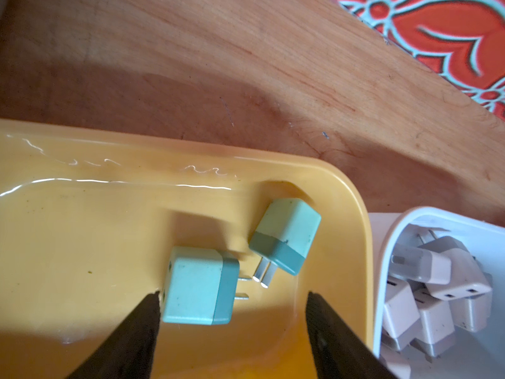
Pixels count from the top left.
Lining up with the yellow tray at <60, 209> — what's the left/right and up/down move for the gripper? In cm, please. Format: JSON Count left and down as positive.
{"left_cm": 10.9, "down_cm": -1.3}
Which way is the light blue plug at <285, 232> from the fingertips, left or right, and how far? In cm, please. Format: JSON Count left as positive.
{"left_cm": -3.7}
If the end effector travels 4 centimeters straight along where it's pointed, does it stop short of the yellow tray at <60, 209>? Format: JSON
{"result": true}
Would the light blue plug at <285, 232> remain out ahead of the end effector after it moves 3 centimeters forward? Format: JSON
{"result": true}
